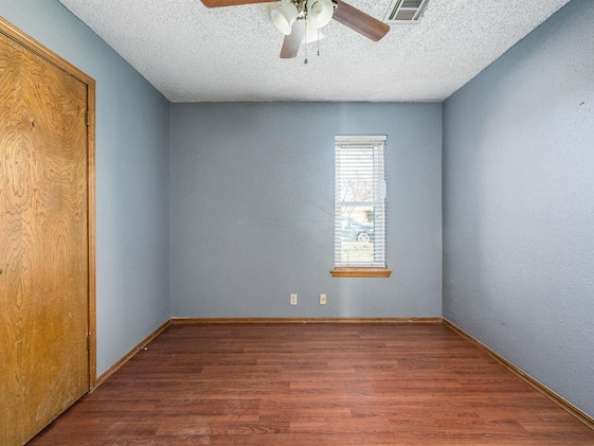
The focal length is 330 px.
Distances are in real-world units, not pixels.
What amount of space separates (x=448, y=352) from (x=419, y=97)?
8.52ft

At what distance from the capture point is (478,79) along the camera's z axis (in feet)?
10.0

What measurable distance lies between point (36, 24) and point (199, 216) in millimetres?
2217

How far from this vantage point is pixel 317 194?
3739mm

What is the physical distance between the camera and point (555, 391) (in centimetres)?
219

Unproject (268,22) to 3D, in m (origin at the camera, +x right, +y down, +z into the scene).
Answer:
(-0.19, -1.35, 2.22)

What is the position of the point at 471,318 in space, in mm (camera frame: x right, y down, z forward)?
(1676, 915, 3203)

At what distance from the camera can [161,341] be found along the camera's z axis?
3.18m

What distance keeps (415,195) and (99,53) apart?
3252 millimetres

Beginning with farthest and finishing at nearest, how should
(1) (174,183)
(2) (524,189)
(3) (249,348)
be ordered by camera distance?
(1) (174,183) > (3) (249,348) > (2) (524,189)

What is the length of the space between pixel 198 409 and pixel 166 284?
1.86m

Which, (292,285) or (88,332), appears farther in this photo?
(292,285)

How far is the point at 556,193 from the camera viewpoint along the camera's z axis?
7.11 ft

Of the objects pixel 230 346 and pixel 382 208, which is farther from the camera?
pixel 382 208

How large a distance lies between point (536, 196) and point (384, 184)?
63.4 inches

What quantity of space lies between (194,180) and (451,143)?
285 centimetres

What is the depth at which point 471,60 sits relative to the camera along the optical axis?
109 inches

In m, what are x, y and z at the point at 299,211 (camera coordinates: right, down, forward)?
(0.02, -0.13, 3.74)

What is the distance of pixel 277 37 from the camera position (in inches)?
94.2

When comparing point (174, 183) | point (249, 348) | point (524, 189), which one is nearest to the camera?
point (524, 189)

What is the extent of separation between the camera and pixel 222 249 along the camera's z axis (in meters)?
3.75

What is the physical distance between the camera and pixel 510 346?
262 centimetres
